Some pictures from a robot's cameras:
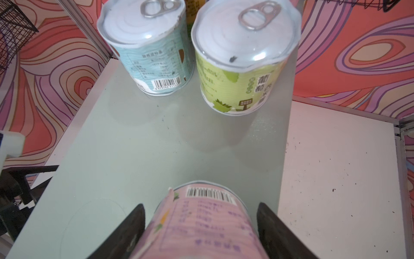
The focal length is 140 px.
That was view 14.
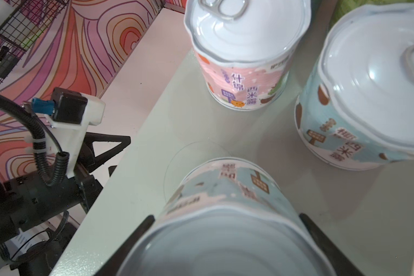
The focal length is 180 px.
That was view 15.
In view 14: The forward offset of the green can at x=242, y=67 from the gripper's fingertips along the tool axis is 3.8 cm.
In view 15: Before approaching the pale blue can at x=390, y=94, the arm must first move 7.7 cm right and 6.1 cm up.
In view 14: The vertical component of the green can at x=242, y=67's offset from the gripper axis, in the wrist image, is 7.9 cm up.
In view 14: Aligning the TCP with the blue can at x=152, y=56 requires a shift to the left.
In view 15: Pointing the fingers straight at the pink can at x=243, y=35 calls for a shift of 1.4 cm right and 8.1 cm up.
